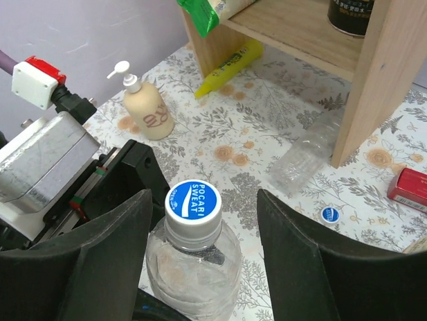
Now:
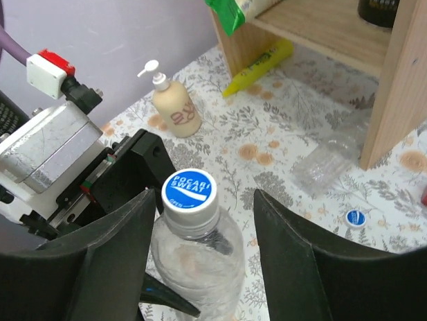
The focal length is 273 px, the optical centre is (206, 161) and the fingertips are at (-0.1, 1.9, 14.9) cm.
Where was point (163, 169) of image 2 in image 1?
[155, 180]
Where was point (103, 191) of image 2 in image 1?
[94, 206]
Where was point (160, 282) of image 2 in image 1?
[155, 298]
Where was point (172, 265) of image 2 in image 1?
[169, 279]
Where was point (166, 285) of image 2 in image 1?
[162, 301]
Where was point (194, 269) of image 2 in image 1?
[193, 282]
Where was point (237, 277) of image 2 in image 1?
[235, 288]
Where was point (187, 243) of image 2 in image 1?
[187, 255]
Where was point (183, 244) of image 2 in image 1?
[182, 256]
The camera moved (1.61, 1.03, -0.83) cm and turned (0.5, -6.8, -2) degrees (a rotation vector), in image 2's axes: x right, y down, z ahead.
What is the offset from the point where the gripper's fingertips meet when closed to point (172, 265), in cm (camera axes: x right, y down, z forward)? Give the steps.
In image 1: (169, 279)
Lens distortion: small
Without the rotation = (169, 279) rotated by (-0.5, 6.8, 2) degrees = (197, 280)
Disparity in x = 197 − 172 = 25 px
Pixels from centre = 197 − 206 = -9 px
Depth = (focal length × move right − pixels from centre × move ahead) ÷ disparity = (273 × 1.61 − (-9) × (-0.83)) ÷ 25 = (439.53 − 7.47) ÷ 25 = 432.06 ÷ 25 = 17.3 cm
Right of the camera = (x − centre x) × depth ÷ focal length = (172 − 206) × 17.3 ÷ 273 = -2.2 cm
Down from the camera = (y − centre y) × depth ÷ focal length = (265 − 161) × 17.3 ÷ 273 = 6.6 cm
Offset = (right, down, depth) − fingertips = (-2.2, 6.6, 17.3) − (-0.1, 1.9, 14.9) = (-2.1, 4.7, 2.4) cm
Between the fingers? no
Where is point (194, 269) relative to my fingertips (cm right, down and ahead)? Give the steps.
In image 1: (193, 282)
Lens distortion: small
Without the rotation = (193, 282) rotated by (-0.5, 6.8, 2) degrees = (221, 285)
Disparity in x = 221 − 194 = 27 px
Pixels from centre = 221 − 206 = 15 px
Depth = (focal length × move right − pixels from centre × move ahead) ÷ disparity = (273 × 1.61 − 15 × (-0.83)) ÷ 27 = (439.53 − (-12.45)) ÷ 27 = 451.98 ÷ 27 = 16.7 cm
Right of the camera = (x − centre x) × depth ÷ focal length = (194 − 206) × 16.7 ÷ 273 = -0.7 cm
Down from the camera = (y − centre y) × depth ÷ focal length = (269 − 161) × 16.7 ÷ 273 = 6.6 cm
Offset = (right, down, depth) − fingertips = (-0.7, 6.6, 16.7) − (-0.1, 1.9, 14.9) = (-0.6, 4.7, 1.8) cm
Between the fingers? no
